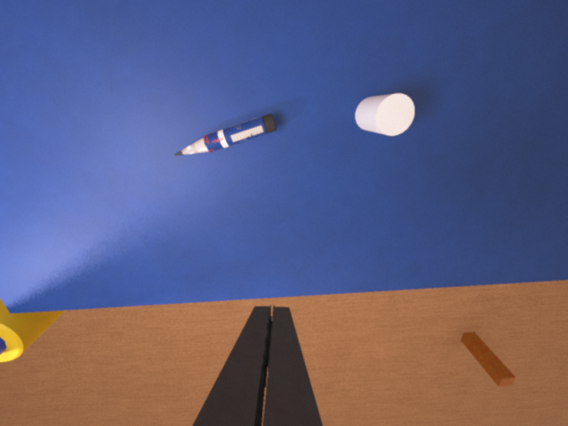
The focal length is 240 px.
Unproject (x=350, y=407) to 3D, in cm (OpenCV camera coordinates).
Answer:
(55.8, 164.3, 205.4)

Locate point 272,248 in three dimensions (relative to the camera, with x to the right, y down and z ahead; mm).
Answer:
(-15, 50, 339)

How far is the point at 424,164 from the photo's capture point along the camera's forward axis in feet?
0.991

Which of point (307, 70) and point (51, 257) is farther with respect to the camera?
point (51, 257)

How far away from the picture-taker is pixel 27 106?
0.256m

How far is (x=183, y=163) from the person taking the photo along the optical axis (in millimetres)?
287

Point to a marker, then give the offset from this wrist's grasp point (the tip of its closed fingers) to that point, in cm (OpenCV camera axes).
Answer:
[232,135], offset (-4.9, -13.5, 13.5)

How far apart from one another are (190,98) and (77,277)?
0.970 ft

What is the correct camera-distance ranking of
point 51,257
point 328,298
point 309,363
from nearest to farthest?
point 51,257 < point 328,298 < point 309,363

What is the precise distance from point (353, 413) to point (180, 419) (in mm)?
1450

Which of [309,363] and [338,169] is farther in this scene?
[309,363]

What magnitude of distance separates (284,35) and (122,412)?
9.024ft

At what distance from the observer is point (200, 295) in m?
0.365

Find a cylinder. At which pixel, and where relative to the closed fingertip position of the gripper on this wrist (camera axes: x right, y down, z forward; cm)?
(385, 114), offset (9.8, -14.2, 9.6)

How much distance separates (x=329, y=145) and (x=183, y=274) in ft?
0.874

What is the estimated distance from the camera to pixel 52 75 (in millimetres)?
247

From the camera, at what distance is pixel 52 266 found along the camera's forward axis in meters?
0.333

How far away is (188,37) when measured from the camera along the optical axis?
24.0 centimetres

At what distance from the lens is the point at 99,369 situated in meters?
1.727
